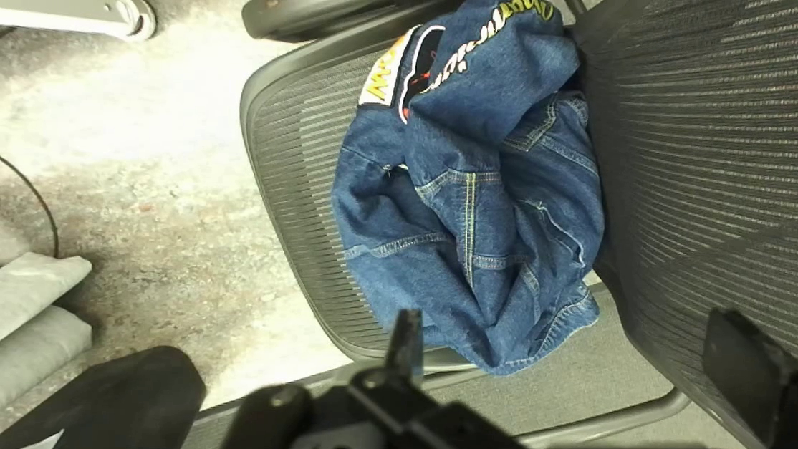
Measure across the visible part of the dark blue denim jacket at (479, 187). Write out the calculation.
Physical size: about 33.0 cm
Endpoints: (335, 213), (595, 168)
Size in the image = sqrt((595 - 335)^2 + (213 - 168)^2) = 264 px
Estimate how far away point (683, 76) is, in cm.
43.9
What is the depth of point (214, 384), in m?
1.40
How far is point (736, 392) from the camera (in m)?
0.14
